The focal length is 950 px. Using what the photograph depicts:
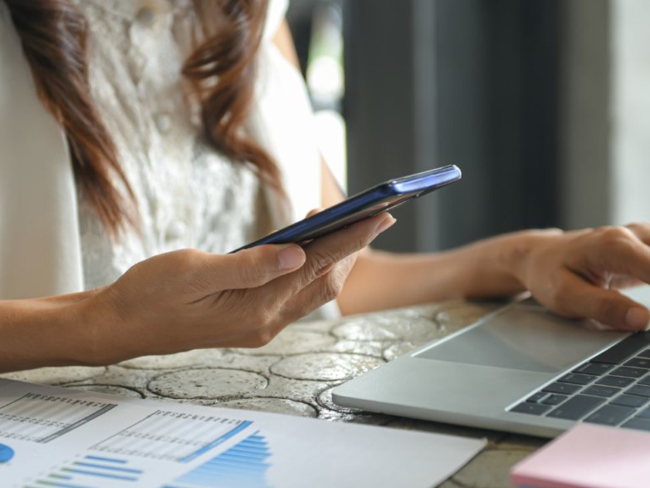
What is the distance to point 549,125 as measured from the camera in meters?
2.63

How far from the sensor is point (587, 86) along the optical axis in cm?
253

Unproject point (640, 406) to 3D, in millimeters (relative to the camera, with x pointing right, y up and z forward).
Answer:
(207, -106, 634)

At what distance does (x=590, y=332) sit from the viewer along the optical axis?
885 millimetres

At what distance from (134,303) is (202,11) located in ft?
2.18

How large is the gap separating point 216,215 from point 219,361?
47 centimetres

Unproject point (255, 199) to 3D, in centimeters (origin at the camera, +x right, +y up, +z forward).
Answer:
(-10, 6, 133)

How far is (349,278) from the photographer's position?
1.36 meters

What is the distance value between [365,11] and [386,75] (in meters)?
0.17

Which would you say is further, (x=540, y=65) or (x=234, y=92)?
(x=540, y=65)

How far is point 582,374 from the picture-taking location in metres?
0.72

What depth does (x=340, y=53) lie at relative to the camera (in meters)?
2.57

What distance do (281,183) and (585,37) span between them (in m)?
1.48

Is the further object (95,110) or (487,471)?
(95,110)

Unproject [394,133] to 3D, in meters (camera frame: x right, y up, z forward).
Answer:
(0.18, 0.29, 2.53)

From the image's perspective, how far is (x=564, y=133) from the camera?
8.56 feet

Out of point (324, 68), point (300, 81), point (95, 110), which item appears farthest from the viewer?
point (324, 68)

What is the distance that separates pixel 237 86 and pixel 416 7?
1.31 meters

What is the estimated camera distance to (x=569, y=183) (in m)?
2.62

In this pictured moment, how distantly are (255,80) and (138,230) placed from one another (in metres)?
0.27

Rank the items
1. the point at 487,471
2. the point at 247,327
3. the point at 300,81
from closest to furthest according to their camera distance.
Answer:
the point at 487,471, the point at 247,327, the point at 300,81

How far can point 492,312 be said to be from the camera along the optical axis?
1.06 meters

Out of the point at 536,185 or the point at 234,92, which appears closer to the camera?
the point at 234,92
